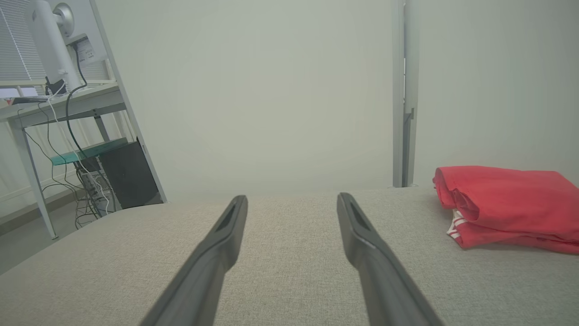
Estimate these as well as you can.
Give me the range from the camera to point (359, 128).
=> ~74.2 centimeters
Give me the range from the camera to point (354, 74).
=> ~68.7 centimeters
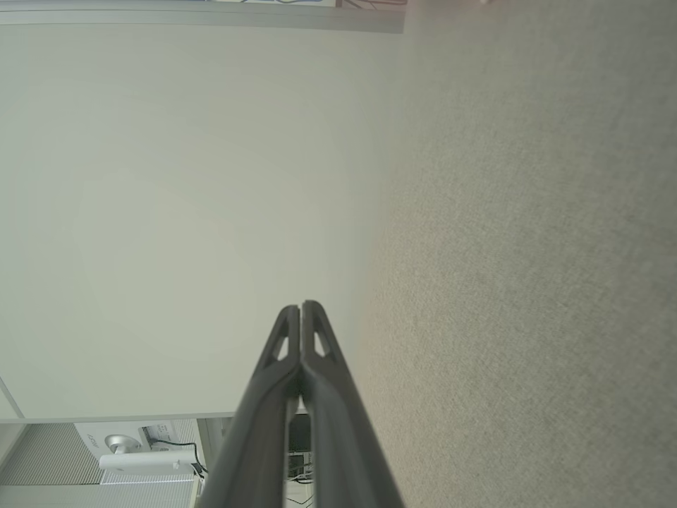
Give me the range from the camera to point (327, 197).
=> ~74.1 centimeters
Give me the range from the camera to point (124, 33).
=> ~57.7 centimeters
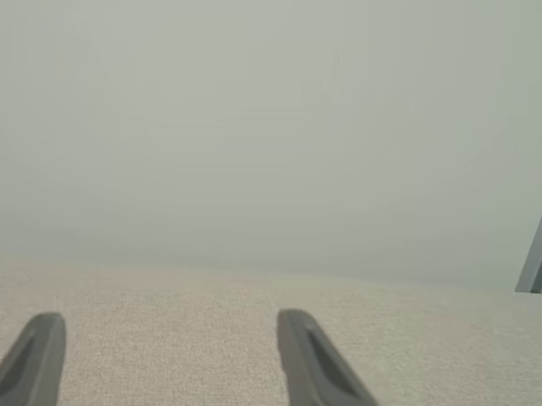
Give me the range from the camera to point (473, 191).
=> ~87.7 centimeters
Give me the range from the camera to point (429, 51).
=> ~81.3 centimeters
